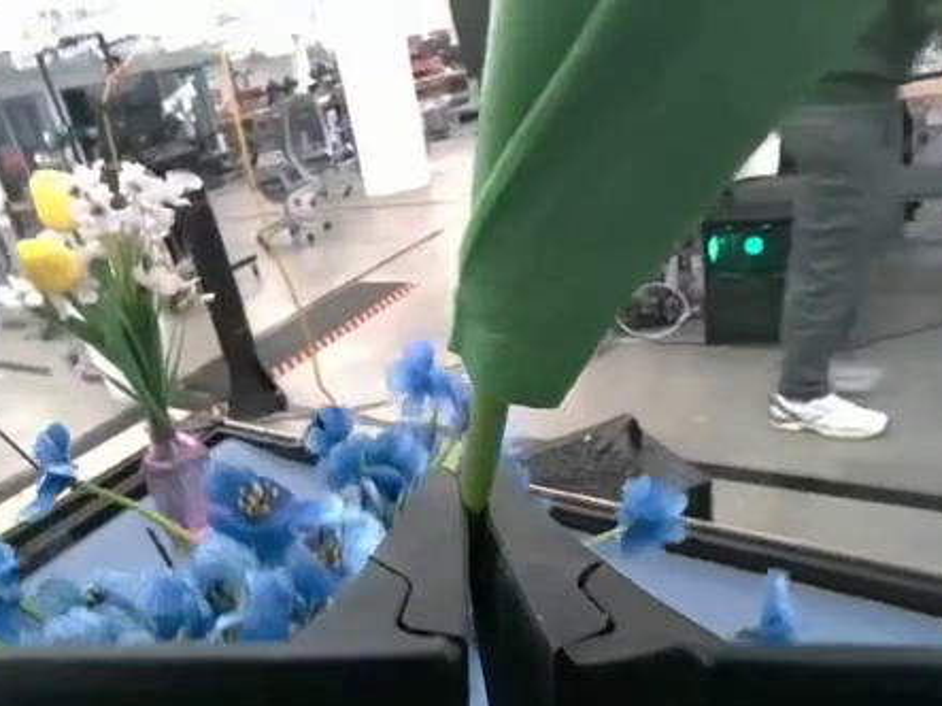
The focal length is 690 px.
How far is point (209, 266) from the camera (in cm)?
274.3
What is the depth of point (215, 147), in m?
4.65
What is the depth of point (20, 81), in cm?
393.9
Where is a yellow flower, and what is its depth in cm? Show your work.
Location: (49, 183)
Endpoints: (48, 170), (53, 228)
Apparent size = sqrt((53 - 48)^2 + (228 - 170)^2) = 58 px
Physical size: about 4.3 cm
Depth = focal length * physical size / apparent size = 690 * 4.3 / 58 = 51.2 cm
